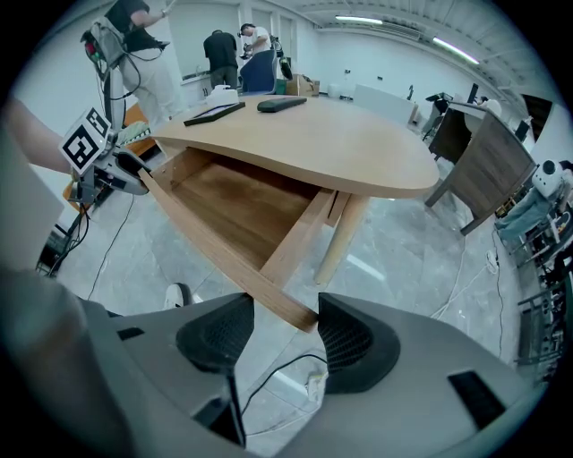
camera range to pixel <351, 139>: 15.7 centimeters
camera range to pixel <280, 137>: 15.8 centimeters
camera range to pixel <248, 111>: 26.8 centimeters
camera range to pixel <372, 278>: 47.1 centimeters
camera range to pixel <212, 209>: 20.2 centimeters
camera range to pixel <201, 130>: 21.3 centimeters
